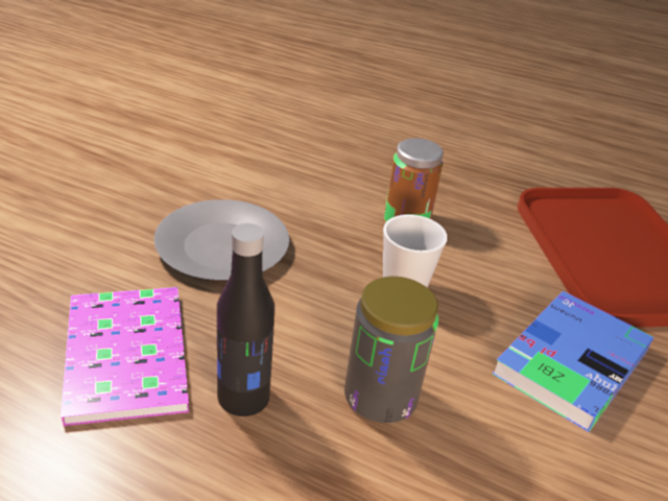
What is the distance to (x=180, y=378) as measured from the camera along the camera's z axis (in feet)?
2.592

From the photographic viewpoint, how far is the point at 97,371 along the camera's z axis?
0.786 metres

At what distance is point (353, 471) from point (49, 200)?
64.4 centimetres

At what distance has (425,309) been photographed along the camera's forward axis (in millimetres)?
721

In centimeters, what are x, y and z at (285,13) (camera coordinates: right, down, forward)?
(-12.7, -61.7, 182.6)

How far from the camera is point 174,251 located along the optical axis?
980mm

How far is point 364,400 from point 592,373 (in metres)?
0.283

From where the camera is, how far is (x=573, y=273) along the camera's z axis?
1039mm

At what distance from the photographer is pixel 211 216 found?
105.8cm

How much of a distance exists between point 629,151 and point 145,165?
2.947 feet

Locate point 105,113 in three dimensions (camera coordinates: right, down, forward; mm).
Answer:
(-431, -259, 1307)

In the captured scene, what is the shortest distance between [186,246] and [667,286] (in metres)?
0.690

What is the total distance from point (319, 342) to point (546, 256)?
0.399 metres

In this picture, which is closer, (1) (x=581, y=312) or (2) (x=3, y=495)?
(2) (x=3, y=495)

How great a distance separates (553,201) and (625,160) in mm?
245

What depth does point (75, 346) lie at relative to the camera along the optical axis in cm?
81.3

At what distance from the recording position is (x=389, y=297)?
73.0 cm

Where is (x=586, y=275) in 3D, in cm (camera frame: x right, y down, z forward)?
(36.2, 3.5, 103.9)

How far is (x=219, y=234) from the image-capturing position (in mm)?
1032
